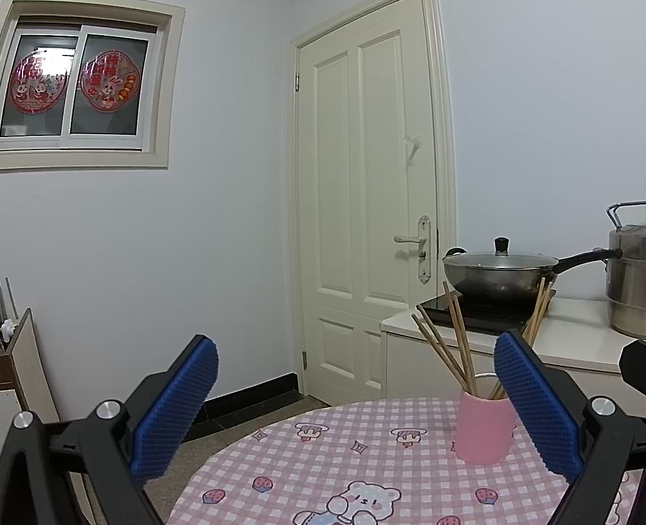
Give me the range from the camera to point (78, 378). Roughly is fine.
It's about 1.2 metres away.
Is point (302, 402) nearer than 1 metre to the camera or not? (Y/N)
N
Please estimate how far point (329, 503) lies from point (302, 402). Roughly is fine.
Close to 1.6 metres.
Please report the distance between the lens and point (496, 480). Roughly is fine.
I'd say 0.3 metres.
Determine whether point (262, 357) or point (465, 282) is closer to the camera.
Point (465, 282) is nearer.
